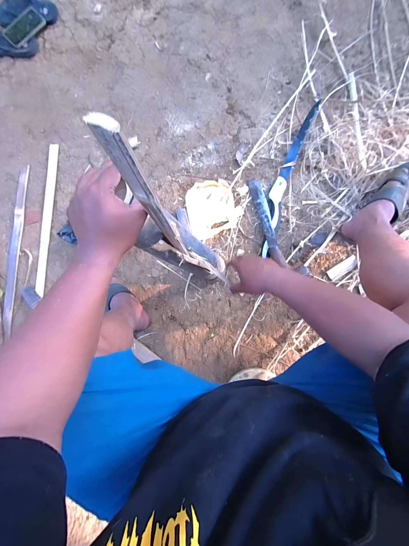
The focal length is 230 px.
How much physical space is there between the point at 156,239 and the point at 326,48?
975 mm

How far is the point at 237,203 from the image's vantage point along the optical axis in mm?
784

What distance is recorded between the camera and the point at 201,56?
0.86 metres

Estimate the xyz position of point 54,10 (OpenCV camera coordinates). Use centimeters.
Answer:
(-60.2, -106.2, 97.4)

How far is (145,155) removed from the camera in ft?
2.81

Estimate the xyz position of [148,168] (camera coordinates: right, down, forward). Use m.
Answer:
(-0.199, -0.382, 0.855)

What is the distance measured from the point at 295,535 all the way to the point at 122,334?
0.45m

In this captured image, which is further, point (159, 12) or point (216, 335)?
point (159, 12)

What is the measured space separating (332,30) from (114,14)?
33.81 inches

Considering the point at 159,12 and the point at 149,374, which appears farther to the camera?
the point at 159,12

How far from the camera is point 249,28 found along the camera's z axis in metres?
0.85

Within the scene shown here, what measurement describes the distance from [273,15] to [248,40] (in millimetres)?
144

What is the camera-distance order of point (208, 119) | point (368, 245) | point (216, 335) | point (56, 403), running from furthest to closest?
1. point (208, 119)
2. point (216, 335)
3. point (368, 245)
4. point (56, 403)

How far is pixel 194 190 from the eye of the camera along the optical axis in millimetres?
805

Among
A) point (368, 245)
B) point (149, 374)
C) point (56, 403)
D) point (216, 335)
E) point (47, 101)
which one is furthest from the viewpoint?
point (47, 101)

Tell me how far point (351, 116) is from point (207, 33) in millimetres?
634

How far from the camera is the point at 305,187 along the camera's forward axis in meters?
0.75

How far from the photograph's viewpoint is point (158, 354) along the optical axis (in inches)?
30.70

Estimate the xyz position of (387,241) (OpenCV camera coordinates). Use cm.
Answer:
(42.5, -7.1, 50.6)

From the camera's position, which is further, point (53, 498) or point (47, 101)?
point (47, 101)

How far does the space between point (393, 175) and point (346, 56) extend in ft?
1.60

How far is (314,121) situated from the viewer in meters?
0.75

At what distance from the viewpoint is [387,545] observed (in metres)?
0.12
